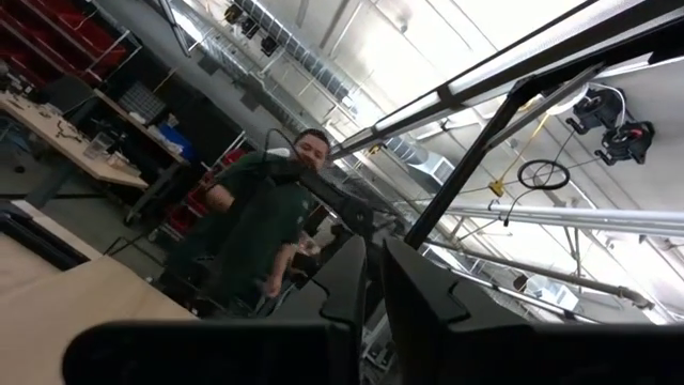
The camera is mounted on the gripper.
Point column 556, row 34 or point column 392, row 185, which one's closer? Answer in a sentence. -> Between point column 392, row 185 and point column 556, row 34, the lens is nearest to point column 556, row 34.
Tell me the distance from the viewpoint to point column 555, row 274. Measure in cm. A rough figure will do. Answer in a sentence. -> The z-distance from the camera to point column 555, row 274 is 330cm.
Estimate how far from the lens point column 641, row 224 is. Measure in cm. A rough figure will do. Answer in a sentence. -> Measured from the camera, point column 641, row 224 is 227cm away.
Is point column 518, row 73 further away from the camera than point column 420, row 175? True or false? -> false
